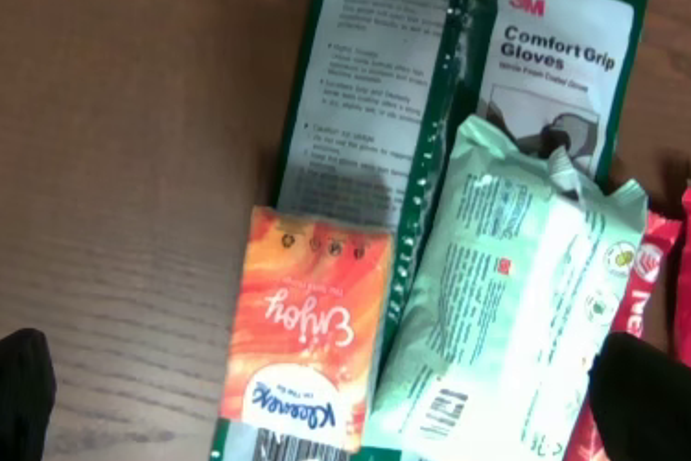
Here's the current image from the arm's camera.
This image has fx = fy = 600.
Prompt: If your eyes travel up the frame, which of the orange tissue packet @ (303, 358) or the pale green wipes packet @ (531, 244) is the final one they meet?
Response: The pale green wipes packet

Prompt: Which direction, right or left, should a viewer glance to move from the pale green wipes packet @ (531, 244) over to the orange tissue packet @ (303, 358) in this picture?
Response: Left

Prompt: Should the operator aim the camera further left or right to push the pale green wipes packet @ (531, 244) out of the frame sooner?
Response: Left

